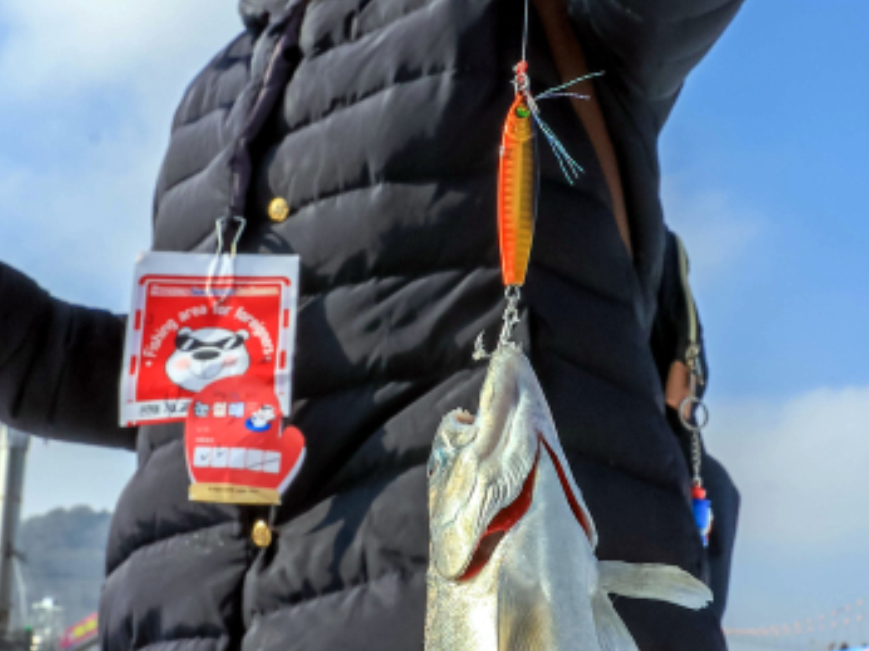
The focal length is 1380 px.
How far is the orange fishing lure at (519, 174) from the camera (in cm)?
91.4
